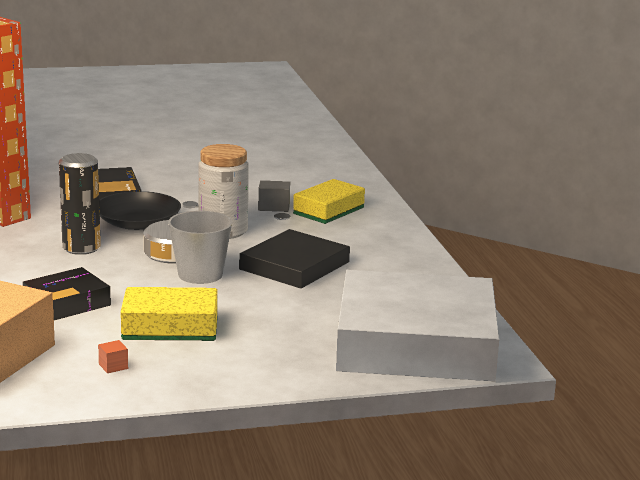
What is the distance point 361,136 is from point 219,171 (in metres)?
2.422

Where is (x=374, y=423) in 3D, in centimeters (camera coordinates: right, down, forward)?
(12.6, 42.4, 304.2)

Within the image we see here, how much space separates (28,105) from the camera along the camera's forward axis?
250.3 centimetres

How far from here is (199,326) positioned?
1.591 metres

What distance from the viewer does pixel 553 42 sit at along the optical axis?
3.825 metres

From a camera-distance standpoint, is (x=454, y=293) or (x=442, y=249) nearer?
(x=454, y=293)

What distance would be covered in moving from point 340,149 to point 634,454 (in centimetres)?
112.4

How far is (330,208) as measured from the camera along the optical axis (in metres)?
1.974

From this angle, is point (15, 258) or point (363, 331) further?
point (15, 258)

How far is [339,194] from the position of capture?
2.002 meters

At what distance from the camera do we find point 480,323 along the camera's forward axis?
154.1cm

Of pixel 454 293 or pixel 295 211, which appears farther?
pixel 295 211

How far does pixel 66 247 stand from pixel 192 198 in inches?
11.14

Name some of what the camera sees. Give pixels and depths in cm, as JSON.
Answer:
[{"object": "jar", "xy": [225, 184], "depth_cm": 186.9}, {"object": "block", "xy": [274, 196], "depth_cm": 200.9}]

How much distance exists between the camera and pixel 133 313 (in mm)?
1581

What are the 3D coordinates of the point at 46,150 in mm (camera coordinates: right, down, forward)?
(-469, -153, 2257)

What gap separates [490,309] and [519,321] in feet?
6.677

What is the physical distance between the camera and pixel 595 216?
3.928 m
